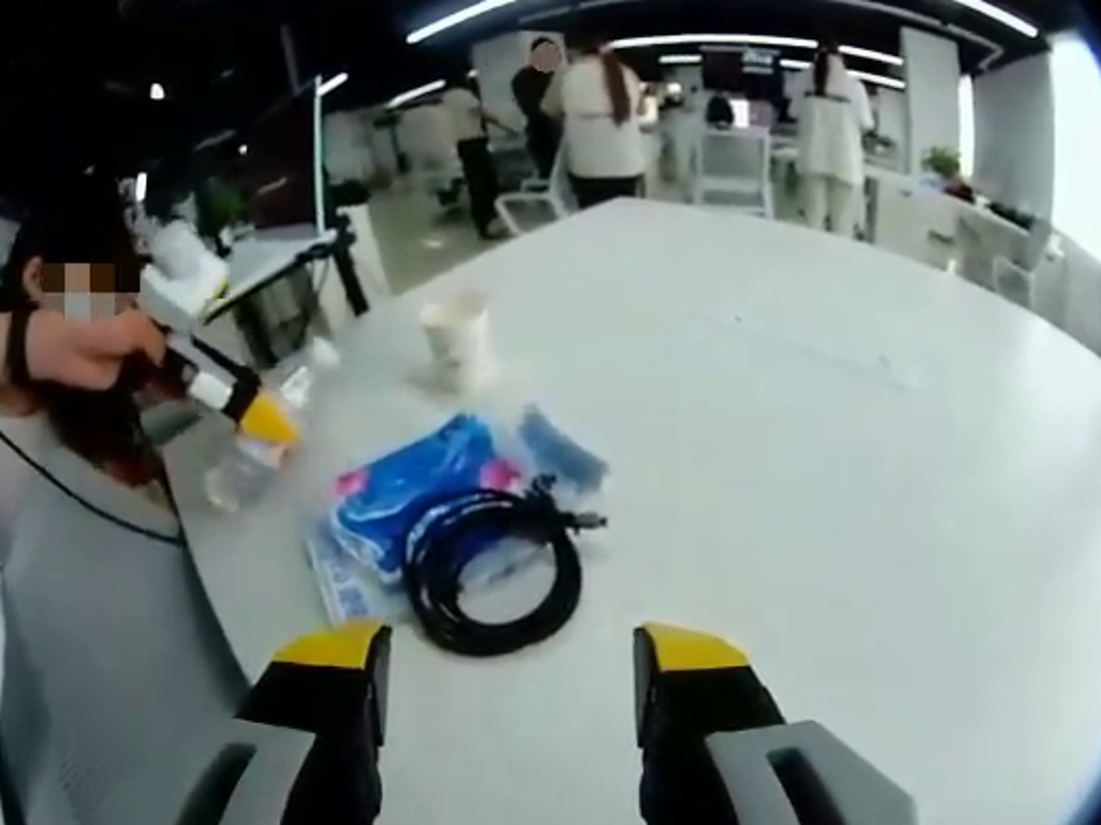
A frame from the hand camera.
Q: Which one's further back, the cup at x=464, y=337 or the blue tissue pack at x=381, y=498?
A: the cup
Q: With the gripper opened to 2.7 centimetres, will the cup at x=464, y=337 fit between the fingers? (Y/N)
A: N
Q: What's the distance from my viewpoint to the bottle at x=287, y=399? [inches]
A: 12.9 inches
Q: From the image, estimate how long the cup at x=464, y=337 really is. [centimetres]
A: 9.4 centimetres
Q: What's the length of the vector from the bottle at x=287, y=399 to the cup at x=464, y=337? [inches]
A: 6.6 inches
